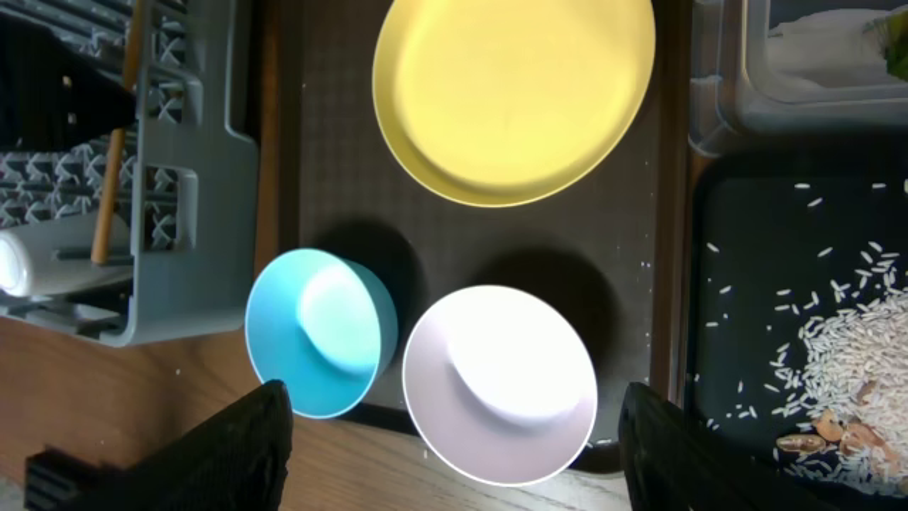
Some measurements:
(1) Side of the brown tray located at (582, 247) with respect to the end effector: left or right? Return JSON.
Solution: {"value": "right"}
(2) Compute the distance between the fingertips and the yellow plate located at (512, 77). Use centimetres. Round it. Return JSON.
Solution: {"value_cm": 27}
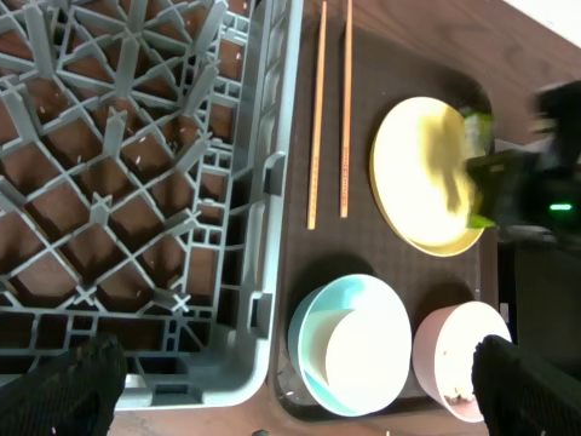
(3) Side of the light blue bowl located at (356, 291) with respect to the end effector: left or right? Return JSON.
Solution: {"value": "right"}
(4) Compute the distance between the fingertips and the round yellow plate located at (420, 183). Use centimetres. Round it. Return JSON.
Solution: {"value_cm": 41}
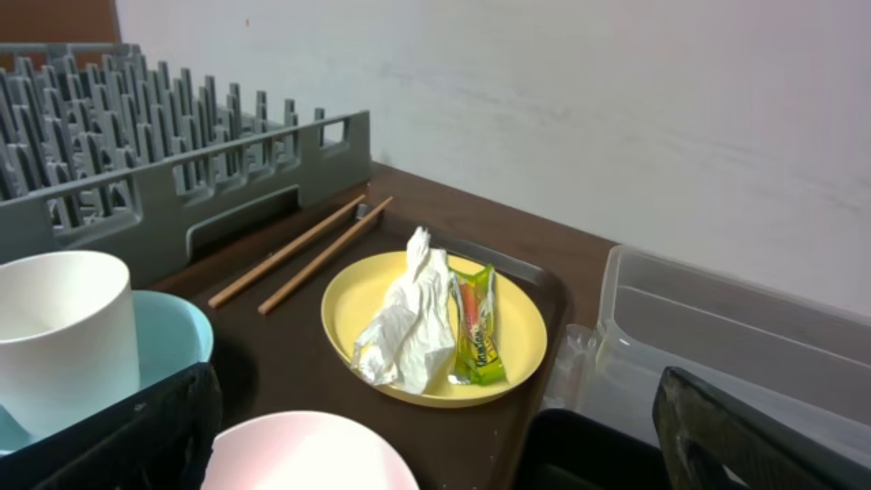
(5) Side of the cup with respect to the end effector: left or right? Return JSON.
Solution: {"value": "left"}
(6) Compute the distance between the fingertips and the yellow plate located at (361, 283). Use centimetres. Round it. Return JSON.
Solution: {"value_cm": 32}
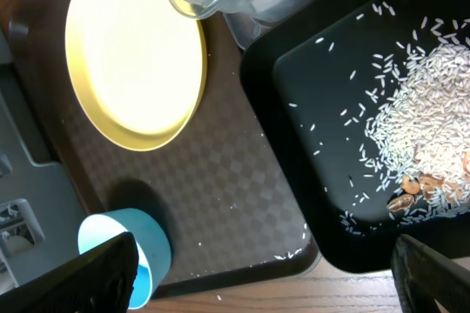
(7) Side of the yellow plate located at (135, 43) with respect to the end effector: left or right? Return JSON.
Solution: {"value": "left"}
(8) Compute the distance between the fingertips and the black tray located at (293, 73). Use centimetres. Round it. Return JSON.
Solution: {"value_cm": 17}
